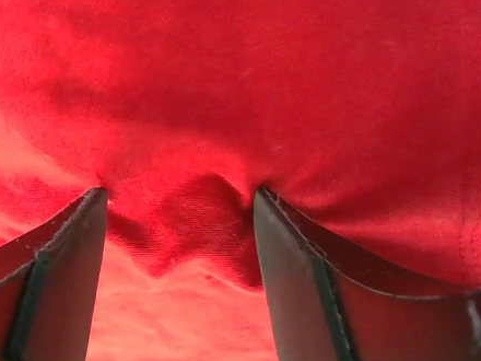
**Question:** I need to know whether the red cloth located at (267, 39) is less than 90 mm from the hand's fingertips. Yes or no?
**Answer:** yes

